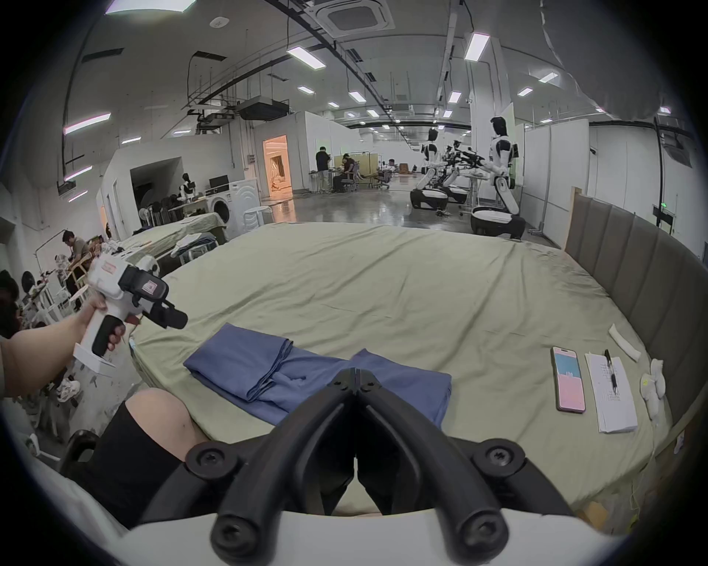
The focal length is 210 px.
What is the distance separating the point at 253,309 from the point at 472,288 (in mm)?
620

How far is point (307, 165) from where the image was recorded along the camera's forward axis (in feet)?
21.807

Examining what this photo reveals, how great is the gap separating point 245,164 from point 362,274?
8.341 metres

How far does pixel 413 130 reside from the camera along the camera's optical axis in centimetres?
628.1

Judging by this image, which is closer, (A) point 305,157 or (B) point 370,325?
(B) point 370,325

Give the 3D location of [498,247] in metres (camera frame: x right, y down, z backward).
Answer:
(0.682, -0.169, -0.833)

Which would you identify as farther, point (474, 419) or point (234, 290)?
point (234, 290)

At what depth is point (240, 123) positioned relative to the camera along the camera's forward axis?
550.0cm

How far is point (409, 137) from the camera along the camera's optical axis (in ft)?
21.186

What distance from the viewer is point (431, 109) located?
5.711 meters

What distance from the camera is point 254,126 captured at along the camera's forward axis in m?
6.158

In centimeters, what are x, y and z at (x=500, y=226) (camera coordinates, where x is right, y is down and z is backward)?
(176.1, -68.6, -206.6)

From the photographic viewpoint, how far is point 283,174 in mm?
7324

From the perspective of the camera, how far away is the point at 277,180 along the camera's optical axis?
7.413 meters

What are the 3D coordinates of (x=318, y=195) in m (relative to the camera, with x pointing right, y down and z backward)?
(-1.149, -2.863, -6.450)

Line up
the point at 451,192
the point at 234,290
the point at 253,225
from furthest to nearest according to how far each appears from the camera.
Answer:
the point at 451,192, the point at 253,225, the point at 234,290

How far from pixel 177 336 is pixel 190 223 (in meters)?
1.705

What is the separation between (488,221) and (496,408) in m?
2.524

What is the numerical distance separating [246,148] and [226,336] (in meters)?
8.701

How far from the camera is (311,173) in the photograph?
6.772m

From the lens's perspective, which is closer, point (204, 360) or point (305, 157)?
point (204, 360)

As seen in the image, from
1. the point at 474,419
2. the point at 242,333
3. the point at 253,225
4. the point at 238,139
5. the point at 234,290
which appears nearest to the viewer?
the point at 474,419

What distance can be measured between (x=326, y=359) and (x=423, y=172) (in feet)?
14.315
